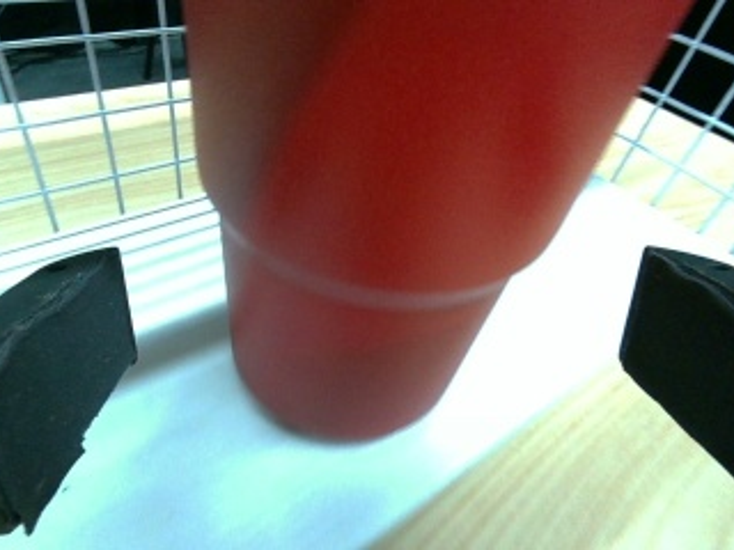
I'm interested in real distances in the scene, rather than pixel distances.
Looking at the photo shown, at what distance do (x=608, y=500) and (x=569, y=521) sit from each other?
0.058 ft

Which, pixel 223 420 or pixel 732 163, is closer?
pixel 223 420

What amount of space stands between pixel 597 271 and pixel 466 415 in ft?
0.378

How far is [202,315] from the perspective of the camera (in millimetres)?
184

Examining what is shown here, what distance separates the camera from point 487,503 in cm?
15.6

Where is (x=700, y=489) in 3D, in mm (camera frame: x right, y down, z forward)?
(114, 73, 175)

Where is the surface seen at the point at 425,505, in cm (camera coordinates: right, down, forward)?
(1.8, 7.0, 15.2)

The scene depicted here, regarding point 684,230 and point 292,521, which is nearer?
point 292,521

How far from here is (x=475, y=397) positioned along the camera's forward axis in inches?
7.10

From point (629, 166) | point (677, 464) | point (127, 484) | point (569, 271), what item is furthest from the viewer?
point (629, 166)

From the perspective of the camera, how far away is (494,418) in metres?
0.177

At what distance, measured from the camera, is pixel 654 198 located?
308mm

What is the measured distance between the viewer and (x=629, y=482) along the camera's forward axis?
17.1 cm

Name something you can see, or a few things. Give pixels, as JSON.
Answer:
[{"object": "red cup", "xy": [372, 230]}]

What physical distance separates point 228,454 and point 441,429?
0.229 feet

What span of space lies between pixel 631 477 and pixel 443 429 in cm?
6.6

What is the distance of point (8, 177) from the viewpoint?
0.793 feet

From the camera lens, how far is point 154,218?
217 millimetres
